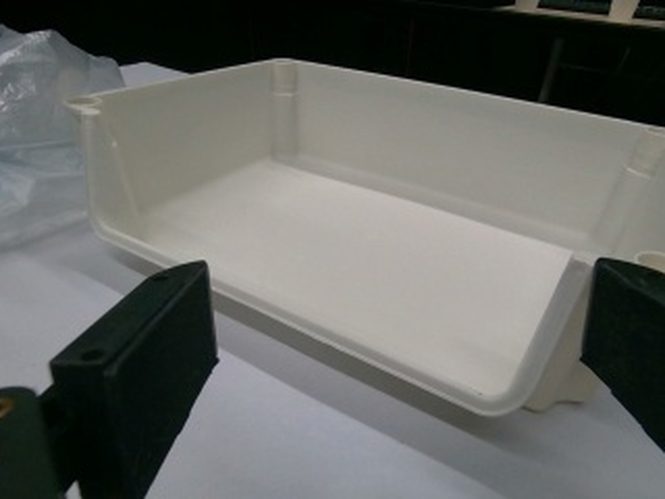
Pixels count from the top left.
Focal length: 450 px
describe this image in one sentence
An off-white plastic bin with a low, open front sits on a white surface between two dark gripper fingers, with a clear plastic bag at the left and a dark background.

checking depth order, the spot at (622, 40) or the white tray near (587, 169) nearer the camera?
white tray near (587, 169)

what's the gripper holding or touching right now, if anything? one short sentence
The gripper doesn't appear to be holding anything; its fingers are open.

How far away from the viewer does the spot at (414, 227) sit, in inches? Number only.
12.1

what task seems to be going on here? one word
Grasping

